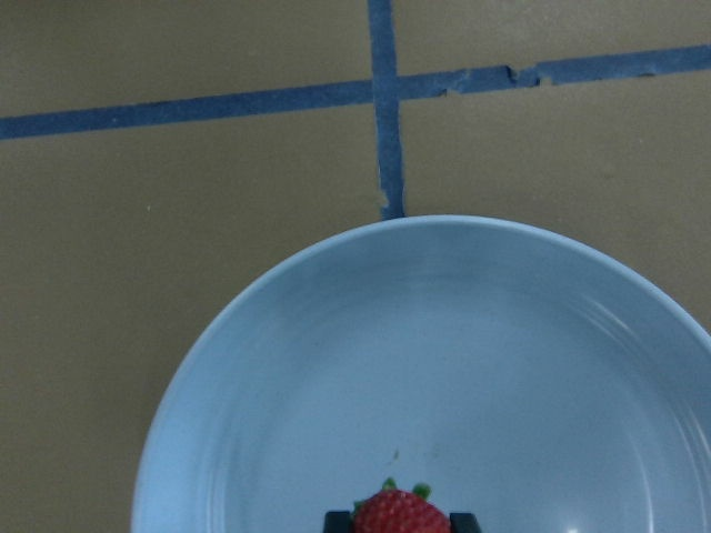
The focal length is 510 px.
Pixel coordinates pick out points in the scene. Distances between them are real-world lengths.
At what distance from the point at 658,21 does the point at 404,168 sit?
0.110 m

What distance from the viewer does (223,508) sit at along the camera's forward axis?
18.0 cm

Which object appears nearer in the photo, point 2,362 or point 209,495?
point 209,495

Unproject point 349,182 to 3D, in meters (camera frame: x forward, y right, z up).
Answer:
(0.199, -0.003, 0.032)

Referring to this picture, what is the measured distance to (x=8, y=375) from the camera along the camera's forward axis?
0.673ft

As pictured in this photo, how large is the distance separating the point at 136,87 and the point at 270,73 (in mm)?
57

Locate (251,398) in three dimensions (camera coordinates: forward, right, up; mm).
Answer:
(182, -37, -47)

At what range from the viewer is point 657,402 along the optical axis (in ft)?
0.555

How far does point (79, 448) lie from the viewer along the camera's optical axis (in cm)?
19.8

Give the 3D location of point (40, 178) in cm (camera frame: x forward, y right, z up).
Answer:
(21.4, -13.2, 3.6)

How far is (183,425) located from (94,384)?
5.3cm

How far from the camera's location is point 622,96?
0.191 m

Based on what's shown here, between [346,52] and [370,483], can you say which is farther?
[346,52]

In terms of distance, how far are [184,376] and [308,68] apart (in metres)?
0.127

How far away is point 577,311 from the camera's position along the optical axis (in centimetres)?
17.4

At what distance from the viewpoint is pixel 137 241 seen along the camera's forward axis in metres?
0.206

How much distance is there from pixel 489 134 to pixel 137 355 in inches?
6.31

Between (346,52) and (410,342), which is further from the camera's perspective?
(346,52)

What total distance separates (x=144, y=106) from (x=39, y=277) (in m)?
0.082

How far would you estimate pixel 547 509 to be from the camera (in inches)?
6.86

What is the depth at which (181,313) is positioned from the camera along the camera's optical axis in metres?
0.200
